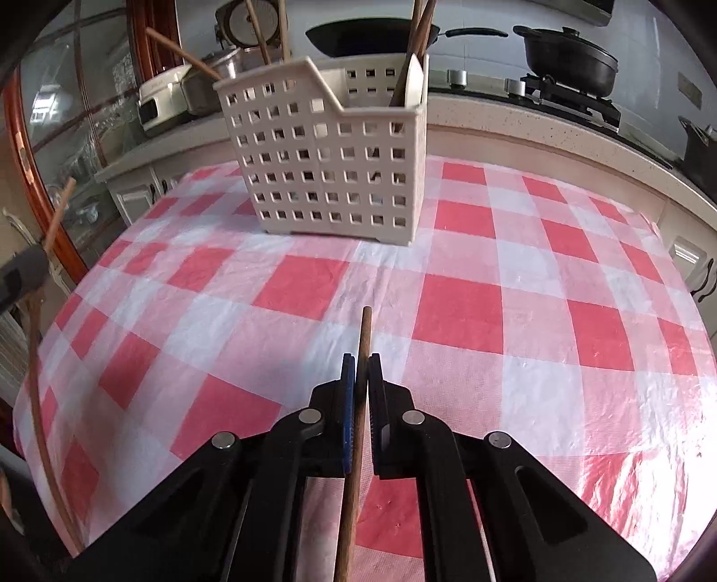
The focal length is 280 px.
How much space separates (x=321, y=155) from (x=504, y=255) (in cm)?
15.9

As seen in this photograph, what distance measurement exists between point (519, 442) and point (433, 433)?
0.251 feet

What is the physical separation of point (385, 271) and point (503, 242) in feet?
0.359

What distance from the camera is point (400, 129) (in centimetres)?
14.5

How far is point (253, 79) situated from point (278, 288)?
0.506 feet

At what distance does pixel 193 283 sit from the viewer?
211 millimetres

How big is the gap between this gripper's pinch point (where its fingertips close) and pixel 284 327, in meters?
0.066

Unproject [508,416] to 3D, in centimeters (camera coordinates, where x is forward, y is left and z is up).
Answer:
(11.8, -7.6, -6.2)

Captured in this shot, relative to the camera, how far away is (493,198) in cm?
26.4

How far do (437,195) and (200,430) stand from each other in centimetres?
29.1

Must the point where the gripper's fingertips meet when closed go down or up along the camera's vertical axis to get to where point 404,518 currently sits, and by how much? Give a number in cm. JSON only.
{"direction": "down", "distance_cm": 6.2}

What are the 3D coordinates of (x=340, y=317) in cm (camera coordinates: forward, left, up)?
(17.3, 1.2, -1.3)

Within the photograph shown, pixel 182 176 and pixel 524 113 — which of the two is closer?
pixel 524 113

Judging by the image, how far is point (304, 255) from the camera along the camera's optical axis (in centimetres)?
21.8

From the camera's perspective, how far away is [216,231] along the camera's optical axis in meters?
0.265

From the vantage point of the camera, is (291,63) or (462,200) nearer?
(291,63)

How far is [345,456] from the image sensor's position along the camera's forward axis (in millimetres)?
67

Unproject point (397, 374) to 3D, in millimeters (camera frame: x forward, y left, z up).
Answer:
(143, -20, -42)

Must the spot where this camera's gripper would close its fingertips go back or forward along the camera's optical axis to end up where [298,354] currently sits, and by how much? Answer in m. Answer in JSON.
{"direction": "forward", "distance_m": 0.027}

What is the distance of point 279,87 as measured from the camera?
0.137 metres

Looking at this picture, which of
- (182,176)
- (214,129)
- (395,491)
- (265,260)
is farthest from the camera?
(182,176)

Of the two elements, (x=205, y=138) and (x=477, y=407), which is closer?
(x=477, y=407)

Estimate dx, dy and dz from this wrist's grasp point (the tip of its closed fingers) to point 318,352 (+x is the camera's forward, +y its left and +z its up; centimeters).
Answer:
(2.7, 2.5, 0.4)

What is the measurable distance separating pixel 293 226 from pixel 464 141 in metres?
0.265

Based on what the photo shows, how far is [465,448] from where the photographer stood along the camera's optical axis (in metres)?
0.071

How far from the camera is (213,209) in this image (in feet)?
1.008

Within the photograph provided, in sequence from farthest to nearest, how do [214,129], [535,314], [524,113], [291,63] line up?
[214,129] > [524,113] > [535,314] > [291,63]
